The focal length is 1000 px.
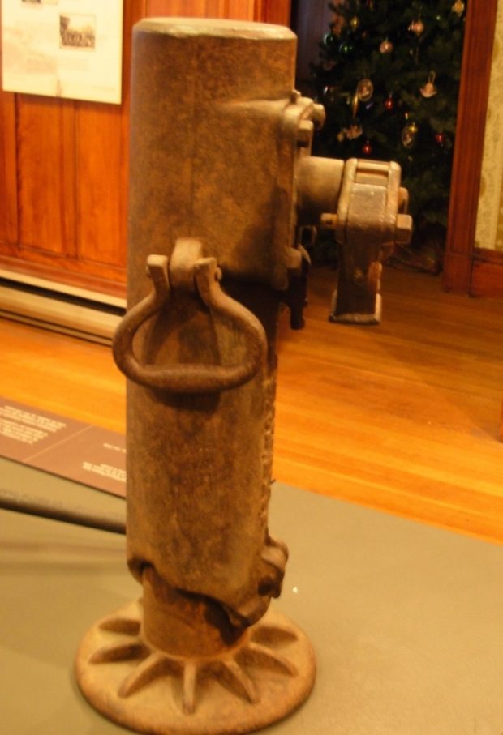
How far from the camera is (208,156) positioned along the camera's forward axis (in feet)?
4.41

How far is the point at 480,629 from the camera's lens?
190 centimetres

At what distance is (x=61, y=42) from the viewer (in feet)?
12.7

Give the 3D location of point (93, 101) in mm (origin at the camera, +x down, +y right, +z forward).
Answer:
(-1027, -609, 3846)

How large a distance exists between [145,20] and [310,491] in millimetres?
1501

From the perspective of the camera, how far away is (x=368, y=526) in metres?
2.28

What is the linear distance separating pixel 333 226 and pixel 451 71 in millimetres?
4221

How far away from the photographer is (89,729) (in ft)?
5.13

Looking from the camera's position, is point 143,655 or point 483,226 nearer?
point 143,655

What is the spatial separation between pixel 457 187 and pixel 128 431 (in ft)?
12.5

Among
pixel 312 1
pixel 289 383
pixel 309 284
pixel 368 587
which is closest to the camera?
pixel 368 587

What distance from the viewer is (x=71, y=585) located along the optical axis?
6.51ft

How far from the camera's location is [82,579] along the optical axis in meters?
2.01

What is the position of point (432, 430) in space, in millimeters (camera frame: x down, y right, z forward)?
(208, 597, 3277)

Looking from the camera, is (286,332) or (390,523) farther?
(286,332)

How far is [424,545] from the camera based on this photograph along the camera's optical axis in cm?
221

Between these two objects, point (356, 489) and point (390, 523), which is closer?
point (390, 523)

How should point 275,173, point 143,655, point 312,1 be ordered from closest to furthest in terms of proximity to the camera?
point 275,173 → point 143,655 → point 312,1

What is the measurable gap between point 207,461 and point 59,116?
2.84 metres

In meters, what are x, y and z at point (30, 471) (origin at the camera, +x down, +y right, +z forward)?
(0.26, -0.55, 2.47)

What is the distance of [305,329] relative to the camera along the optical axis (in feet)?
14.2

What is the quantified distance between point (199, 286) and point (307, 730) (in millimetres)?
748

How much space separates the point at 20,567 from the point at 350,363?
213cm
